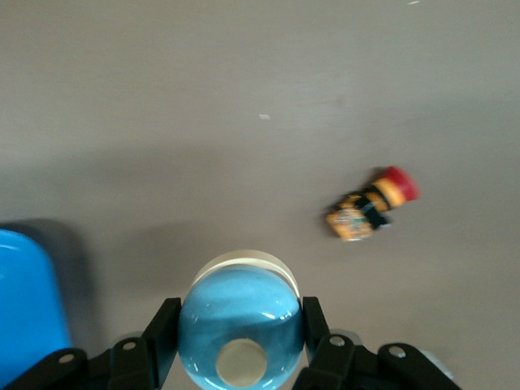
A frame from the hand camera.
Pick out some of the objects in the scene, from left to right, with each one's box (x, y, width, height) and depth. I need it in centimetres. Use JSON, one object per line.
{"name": "blue plastic container", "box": [0, 229, 71, 159], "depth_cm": 28.6}
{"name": "blue plastic container", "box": [179, 265, 124, 125], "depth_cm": 12.2}
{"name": "orange toy figure", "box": [327, 167, 92, 74], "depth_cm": 27.7}

